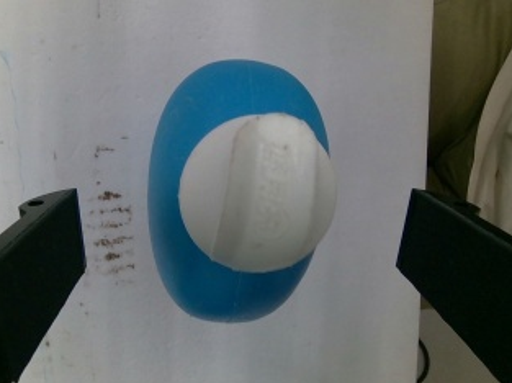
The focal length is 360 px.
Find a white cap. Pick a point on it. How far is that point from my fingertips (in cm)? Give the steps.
Where the fingertips would meet: at (241, 216), depth ≈ 11.2 cm
White cap: at (259, 192), depth ≈ 6.3 cm
Ahead = object depth - fingertip depth = 6.3 - 11.2 = -4.9 cm
Right of the fingertips ≈ -0.2 cm
Down from the fingertips ≈ -0.7 cm
Total distance = √(ahead² + right² + down²) = √((-4.9)² + (-0.2)² + (-0.7)²) = 5.0 cm
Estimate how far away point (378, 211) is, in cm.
26.7
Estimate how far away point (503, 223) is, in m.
0.34
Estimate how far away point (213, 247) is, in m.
0.07
